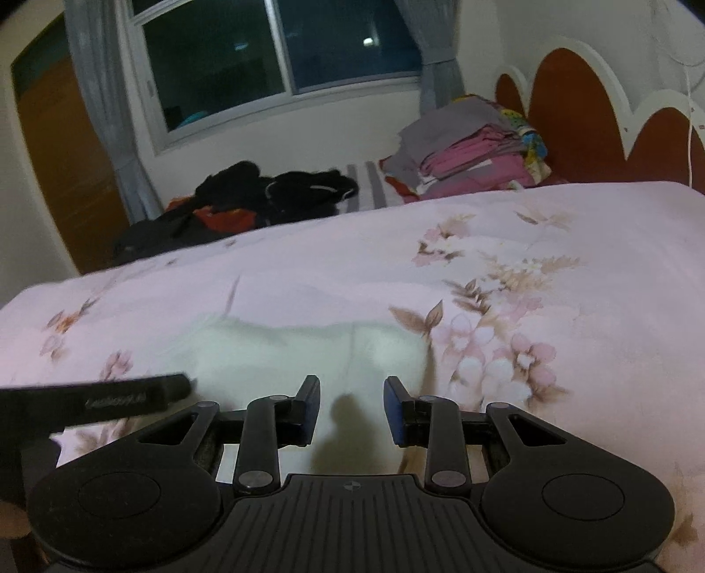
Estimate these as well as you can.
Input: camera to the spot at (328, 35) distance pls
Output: Approximately 52.3 inches.
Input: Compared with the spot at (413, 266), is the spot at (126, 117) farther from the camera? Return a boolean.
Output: True
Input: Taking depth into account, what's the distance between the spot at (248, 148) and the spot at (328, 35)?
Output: Approximately 31.5 inches.
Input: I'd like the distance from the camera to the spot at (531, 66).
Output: Approximately 40.1 inches.
